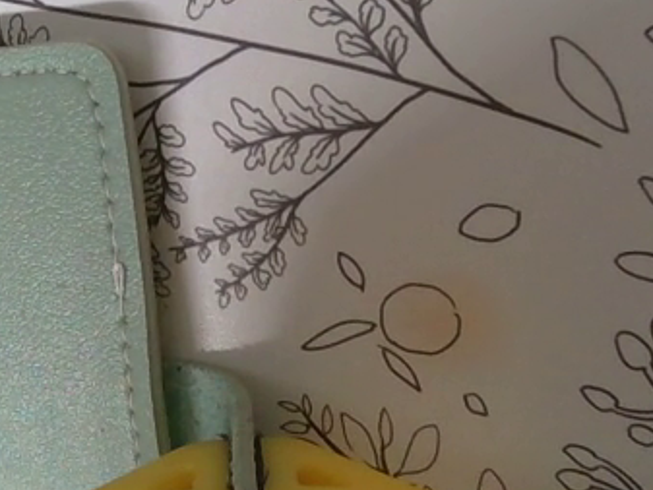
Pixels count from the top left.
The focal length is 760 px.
Please tell me the depth of the spot at <632, 489> as seen from the camera. (in mm) Just the number.
Answer:
90
How much distance separates the camera from the spot at <190, 483> (mm)? Just the number.
Answer:
80
What's the range from the camera to the spot at <295, 258> (mm)? Just the number.
Answer:
90
Estimate the distance between the camera and the spot at <134, 250>. (in mm) Just the number.
Answer:
90
I want to know how far the spot at <466, 411> is from the camera. (in mm) Just the number.
Answer:
91
How far does the camera sit from the spot at <53, 394> (mm)? Just the number.
Answer:
97
